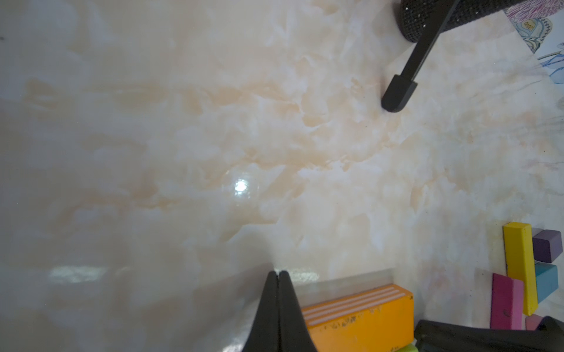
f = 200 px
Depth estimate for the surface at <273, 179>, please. It's about 4.0 inches away.
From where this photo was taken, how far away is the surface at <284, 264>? Estimated at 4.0 inches.
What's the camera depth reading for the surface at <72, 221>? Estimated at 2.7 inches.
